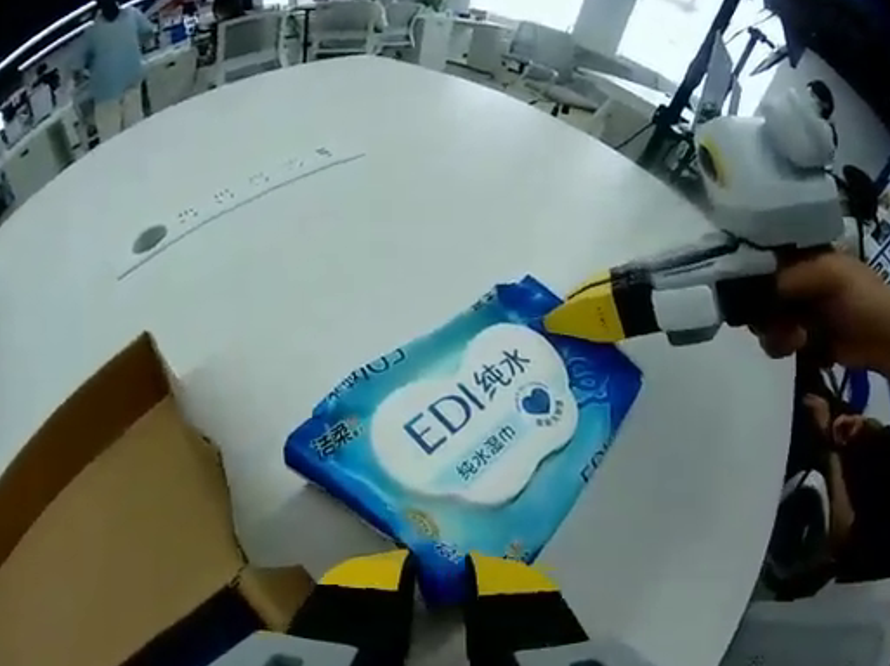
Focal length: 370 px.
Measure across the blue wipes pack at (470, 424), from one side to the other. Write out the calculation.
Physical size ≈ 11.4 cm
Edges: (395, 350), (565, 516)
Apparent size = √((565 - 395)² + (516 - 350)²) = 238 px
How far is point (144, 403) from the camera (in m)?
0.163
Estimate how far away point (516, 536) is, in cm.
14.6
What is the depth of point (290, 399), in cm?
20.2
